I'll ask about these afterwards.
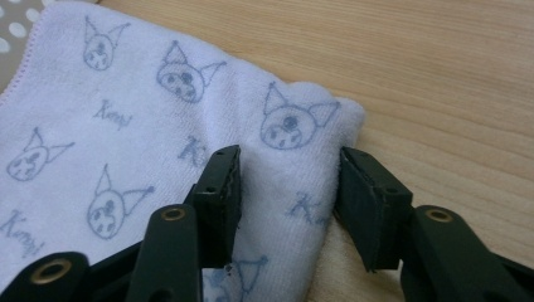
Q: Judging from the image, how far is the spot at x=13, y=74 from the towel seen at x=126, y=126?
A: I get 14.9cm.
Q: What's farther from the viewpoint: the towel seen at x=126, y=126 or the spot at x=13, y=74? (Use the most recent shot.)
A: The spot at x=13, y=74, it's more distant.
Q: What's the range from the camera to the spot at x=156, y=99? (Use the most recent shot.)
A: 10.9cm from the camera.
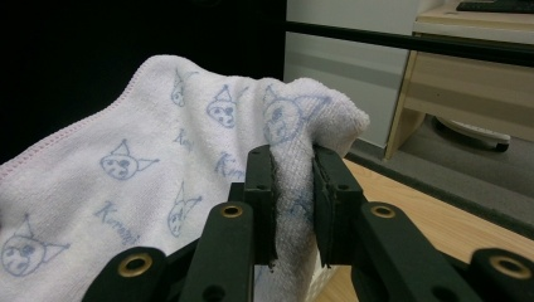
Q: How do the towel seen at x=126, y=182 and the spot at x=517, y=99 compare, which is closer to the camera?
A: I'd say the towel seen at x=126, y=182.
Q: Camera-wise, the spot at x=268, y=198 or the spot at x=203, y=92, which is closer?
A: The spot at x=268, y=198 is closer to the camera.
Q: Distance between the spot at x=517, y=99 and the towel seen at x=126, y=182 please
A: My estimate is 138.9cm.
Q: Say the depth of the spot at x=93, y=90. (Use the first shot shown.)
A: Roughly 12.7cm from the viewpoint.
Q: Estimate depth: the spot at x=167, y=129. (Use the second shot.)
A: Somewhere near 16.3cm.
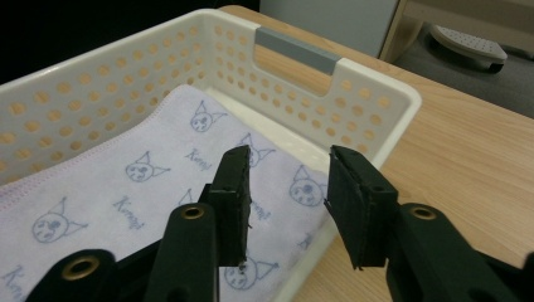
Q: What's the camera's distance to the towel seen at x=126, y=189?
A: Maybe 18.1cm.
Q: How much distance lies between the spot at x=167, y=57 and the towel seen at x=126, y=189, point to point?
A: Roughly 12.6cm.
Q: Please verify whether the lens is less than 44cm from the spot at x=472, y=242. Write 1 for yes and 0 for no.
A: 1
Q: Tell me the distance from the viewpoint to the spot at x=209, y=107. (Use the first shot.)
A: I'd estimate 10.5cm.
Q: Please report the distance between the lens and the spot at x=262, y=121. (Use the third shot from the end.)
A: Around 9.0cm.
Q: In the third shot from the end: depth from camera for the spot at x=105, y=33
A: Around 12.7cm.
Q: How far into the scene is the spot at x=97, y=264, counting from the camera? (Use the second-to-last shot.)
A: The camera is 11.3cm from the spot at x=97, y=264.
